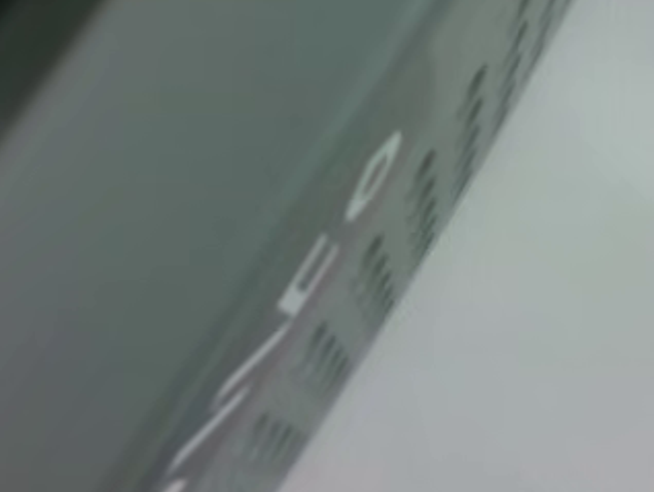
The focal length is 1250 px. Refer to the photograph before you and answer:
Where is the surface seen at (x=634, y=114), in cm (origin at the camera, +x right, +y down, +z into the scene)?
(5.0, -2.1, 20.2)

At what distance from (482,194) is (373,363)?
3.2cm

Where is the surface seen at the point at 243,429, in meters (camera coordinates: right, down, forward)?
(-0.008, 0.017, 0.116)

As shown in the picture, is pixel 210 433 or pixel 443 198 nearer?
pixel 210 433

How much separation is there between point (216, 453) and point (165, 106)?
0.226 feet

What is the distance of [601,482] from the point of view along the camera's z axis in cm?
19.3

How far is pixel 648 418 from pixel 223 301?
6.33 inches

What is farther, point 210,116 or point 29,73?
point 29,73

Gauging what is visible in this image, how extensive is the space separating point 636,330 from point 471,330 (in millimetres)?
26

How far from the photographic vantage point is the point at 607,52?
203 millimetres

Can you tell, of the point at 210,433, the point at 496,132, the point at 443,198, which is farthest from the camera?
the point at 496,132

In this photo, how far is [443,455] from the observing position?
196 millimetres

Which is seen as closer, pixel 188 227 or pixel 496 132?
pixel 188 227

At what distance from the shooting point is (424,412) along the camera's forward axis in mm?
197

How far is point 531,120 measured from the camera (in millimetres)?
203

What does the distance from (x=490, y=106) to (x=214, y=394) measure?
7.4 centimetres

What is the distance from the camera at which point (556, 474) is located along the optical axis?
0.636 feet

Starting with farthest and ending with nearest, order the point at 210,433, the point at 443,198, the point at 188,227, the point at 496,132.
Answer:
1. the point at 496,132
2. the point at 443,198
3. the point at 210,433
4. the point at 188,227

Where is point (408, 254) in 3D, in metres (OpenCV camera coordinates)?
(0.011, 0.001, 0.164)

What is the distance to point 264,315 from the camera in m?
0.091

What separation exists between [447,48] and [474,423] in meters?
0.108

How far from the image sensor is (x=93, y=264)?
44 mm

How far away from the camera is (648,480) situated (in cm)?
19.3
